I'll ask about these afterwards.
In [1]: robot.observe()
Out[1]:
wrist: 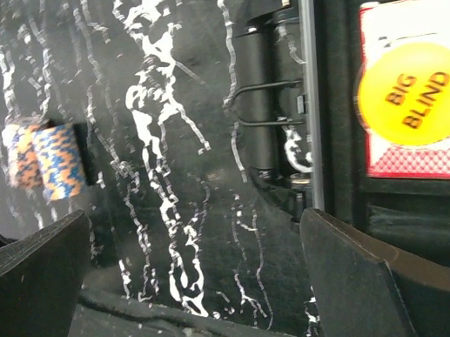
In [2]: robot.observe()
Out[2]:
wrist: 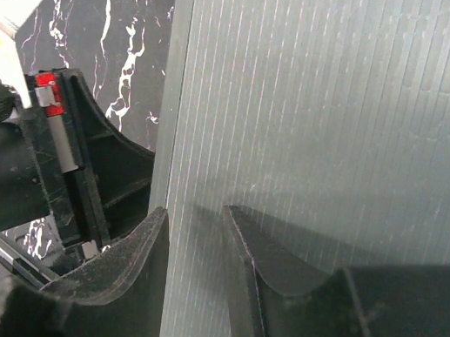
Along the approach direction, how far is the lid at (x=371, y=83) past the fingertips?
1.1 cm
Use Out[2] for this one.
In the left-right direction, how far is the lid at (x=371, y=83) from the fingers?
5.4 cm to the right
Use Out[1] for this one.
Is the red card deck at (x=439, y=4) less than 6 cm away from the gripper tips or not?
no
